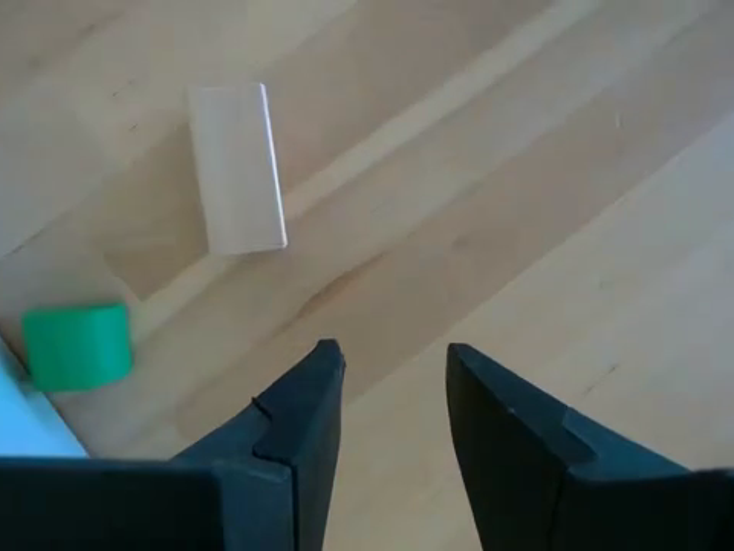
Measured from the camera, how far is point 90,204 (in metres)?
0.20

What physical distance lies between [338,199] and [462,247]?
6.3cm

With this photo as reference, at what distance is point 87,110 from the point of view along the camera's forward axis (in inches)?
7.64

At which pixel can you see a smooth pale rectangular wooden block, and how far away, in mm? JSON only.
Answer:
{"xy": [237, 167], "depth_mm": 182}

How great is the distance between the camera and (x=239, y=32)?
203 millimetres

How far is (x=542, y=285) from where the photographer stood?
0.25m

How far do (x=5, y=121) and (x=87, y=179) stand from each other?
1.44 inches

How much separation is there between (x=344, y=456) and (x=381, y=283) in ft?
0.28

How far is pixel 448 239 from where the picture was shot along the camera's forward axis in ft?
0.76

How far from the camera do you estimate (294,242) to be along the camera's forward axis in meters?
0.22

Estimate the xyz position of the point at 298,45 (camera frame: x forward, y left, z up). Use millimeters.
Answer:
(208, 29, 97)

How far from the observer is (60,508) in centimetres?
3.5

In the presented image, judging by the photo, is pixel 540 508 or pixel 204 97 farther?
pixel 204 97

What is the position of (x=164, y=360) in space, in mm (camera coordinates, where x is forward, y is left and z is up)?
(213, 89, -37)

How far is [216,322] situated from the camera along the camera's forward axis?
8.48 inches

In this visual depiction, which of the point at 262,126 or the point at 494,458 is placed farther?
the point at 262,126

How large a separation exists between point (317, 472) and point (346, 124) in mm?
170

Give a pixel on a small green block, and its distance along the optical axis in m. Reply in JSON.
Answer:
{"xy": [78, 345], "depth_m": 0.188}

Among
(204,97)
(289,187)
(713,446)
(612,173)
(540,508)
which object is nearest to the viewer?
(540,508)
